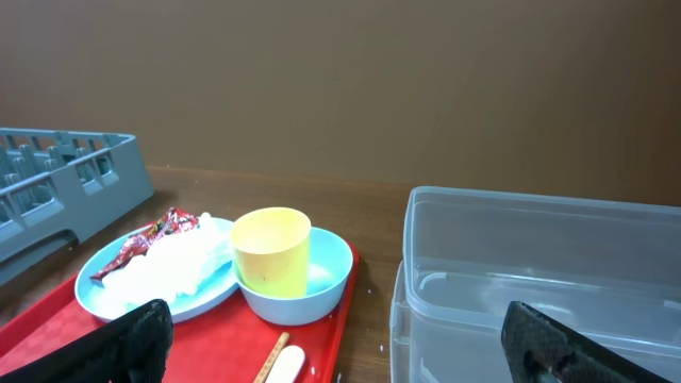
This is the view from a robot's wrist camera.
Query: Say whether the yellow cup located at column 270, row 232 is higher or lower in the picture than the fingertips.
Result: higher
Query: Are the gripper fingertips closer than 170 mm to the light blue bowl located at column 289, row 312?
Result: no
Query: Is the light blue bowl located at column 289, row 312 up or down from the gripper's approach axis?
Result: down
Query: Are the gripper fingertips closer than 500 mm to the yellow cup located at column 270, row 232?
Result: yes
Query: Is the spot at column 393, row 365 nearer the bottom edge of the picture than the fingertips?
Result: yes
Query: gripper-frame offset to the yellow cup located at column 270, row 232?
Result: 68 mm to the left, 111 mm down and 225 mm forward
